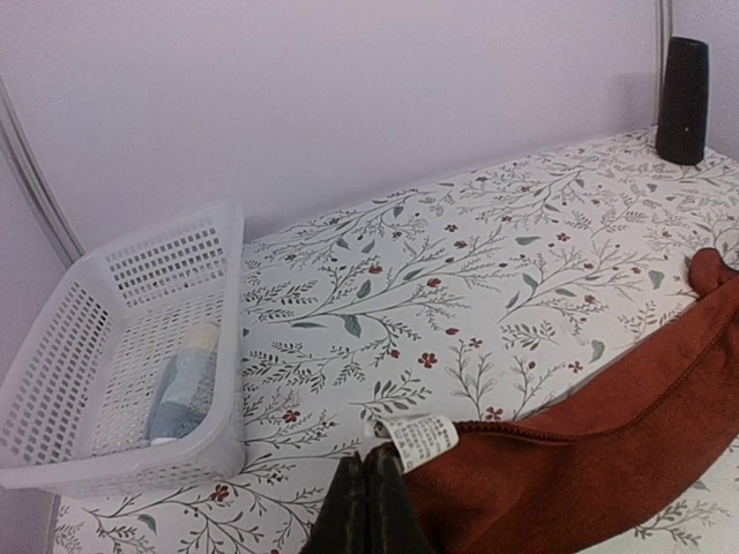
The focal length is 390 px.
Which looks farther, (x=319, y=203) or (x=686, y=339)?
(x=319, y=203)

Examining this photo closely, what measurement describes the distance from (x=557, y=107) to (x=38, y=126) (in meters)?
0.853

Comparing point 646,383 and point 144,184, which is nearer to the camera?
point 646,383

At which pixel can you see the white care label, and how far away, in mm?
[418,438], 98 mm

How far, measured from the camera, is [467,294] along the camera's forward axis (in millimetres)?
388

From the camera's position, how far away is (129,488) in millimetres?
243

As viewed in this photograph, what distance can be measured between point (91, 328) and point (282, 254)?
0.278m

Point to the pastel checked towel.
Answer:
(185, 387)

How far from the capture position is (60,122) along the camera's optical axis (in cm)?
41.8

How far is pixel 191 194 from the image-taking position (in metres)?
0.540

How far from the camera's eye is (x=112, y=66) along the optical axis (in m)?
0.406

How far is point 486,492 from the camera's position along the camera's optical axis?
0.650 ft

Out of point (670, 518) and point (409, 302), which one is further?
point (409, 302)

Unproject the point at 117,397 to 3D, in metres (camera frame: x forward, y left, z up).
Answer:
(0.365, 0.278, -0.141)

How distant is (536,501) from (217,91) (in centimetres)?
56.6

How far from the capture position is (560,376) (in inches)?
11.29

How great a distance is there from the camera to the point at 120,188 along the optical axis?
19.71 inches

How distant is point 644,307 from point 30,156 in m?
0.801

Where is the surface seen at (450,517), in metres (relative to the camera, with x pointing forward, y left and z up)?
(0.195, -0.049, -0.143)
